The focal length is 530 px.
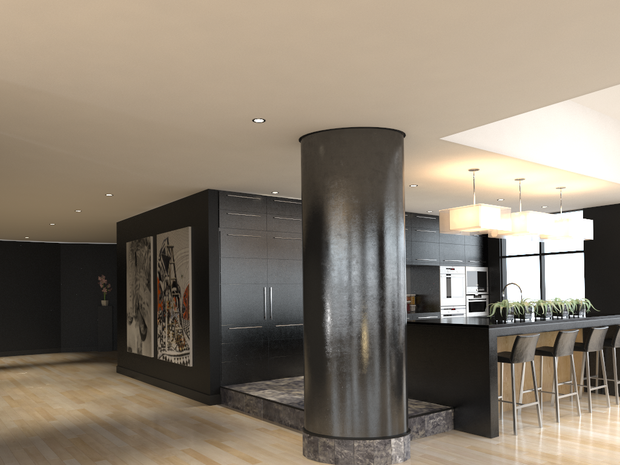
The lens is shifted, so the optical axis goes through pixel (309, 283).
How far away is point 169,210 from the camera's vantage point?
7.77m

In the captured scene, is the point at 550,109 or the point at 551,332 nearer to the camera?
the point at 550,109

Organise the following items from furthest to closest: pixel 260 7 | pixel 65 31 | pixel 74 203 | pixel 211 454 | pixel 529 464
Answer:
pixel 74 203 > pixel 211 454 > pixel 529 464 > pixel 65 31 > pixel 260 7

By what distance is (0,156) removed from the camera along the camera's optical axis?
5.10 metres

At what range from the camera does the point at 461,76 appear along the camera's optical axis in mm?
3345

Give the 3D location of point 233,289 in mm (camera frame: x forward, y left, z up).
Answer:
(6929, 993, -78)

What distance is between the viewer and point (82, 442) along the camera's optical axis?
16.7 ft

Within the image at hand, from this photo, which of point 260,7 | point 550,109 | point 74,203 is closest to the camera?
point 260,7

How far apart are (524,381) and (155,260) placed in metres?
5.49

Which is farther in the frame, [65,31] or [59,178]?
[59,178]

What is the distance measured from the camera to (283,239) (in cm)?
742

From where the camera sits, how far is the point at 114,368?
10.3 m

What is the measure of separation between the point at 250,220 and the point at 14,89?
12.6 ft

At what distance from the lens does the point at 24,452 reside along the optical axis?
479 cm

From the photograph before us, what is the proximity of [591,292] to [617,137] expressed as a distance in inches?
112

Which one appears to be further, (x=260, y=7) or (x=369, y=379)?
(x=369, y=379)

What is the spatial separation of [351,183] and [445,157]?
152cm

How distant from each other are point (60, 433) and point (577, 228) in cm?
642

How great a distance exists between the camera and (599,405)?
642 centimetres

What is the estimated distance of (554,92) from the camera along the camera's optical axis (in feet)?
12.0

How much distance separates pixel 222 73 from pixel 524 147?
11.7ft

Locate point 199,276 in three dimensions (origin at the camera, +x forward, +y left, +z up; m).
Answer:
(6.97, 1.44, 0.10)

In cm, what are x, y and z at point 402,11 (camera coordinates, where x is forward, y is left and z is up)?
(256, -44, 130)
